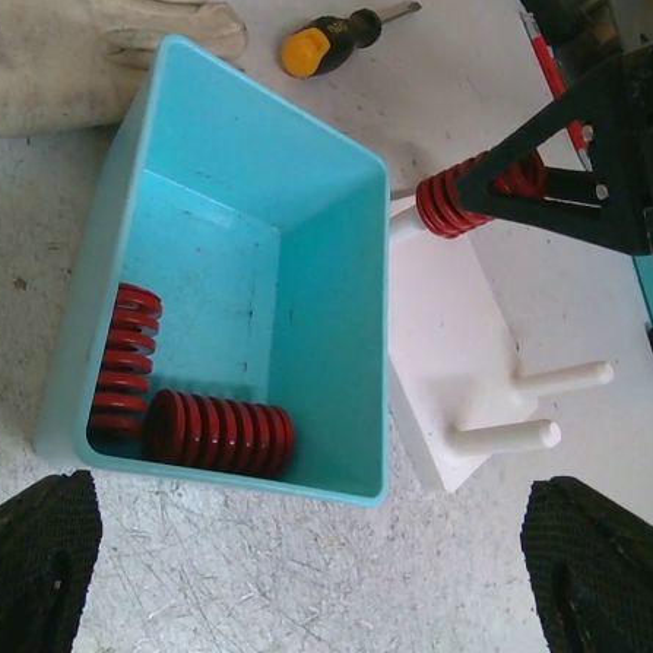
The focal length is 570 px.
**Would the gripper still be short of the large red spring at column 443, row 215 after advancing 0.4 meters in the direction it points? Return JSON.**
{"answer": false}

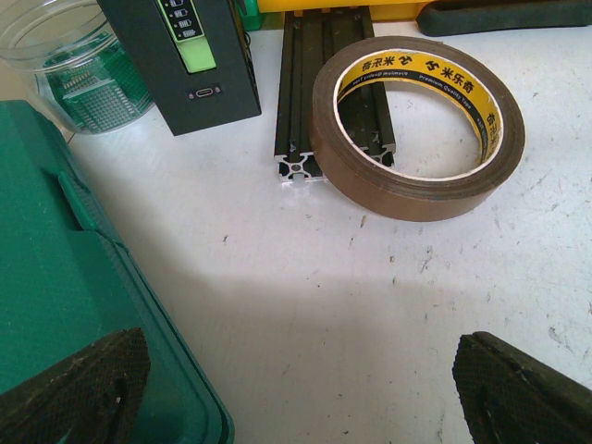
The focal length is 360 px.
**Would the gripper still be short of the tape roll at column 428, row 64 after advancing 0.08 meters in the direction it points? Return JSON.**
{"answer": true}

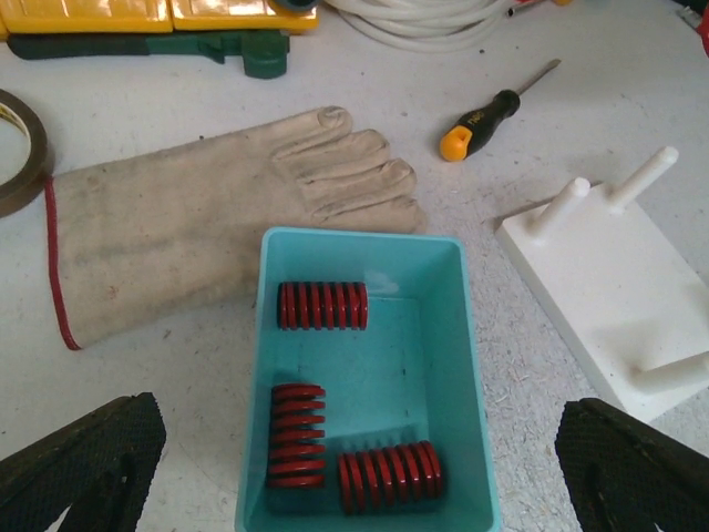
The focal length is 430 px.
**Would the gripper still be short of the tape roll after advancing 0.16 meters in the direction it points? Return JSON.**
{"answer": true}

